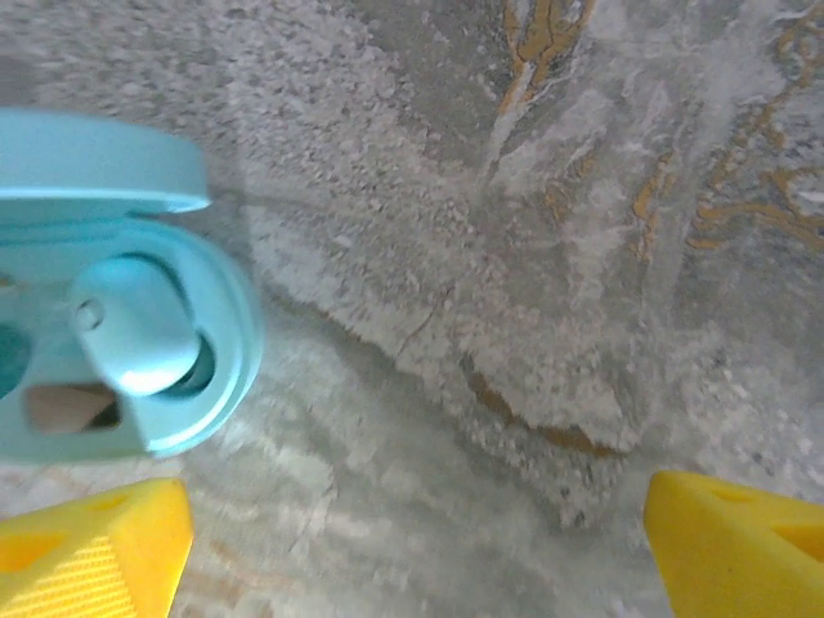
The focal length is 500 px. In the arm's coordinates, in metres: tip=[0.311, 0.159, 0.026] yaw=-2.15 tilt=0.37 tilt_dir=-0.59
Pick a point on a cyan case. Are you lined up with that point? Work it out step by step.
Cyan case: at (143, 374)
Going straight down, the gripper lands at: (418, 478)
Offset right in the image ~ -0.042 m
Offset up in the image ~ 0.028 m
Image right, in the arm's axes = (cos(yaw), sin(yaw)) = (cos(-2.15), sin(-2.15)) = (-0.547, -0.837)
Image up, in the arm's axes = (-sin(yaw), cos(yaw)) = (0.837, -0.547)
Move = offset right * image right + offset up * image up = -0.042 * (-0.547, -0.837) + 0.028 * (0.837, -0.547) = (0.046, 0.020) m
Target = tip + move = (0.311, 0.159) + (0.046, 0.020) = (0.357, 0.179) m
Distance to move = sqrt(0.046**2 + 0.020**2) = 0.050 m
Lined up (within 0.02 m)? 0.050 >= 0.02, so no
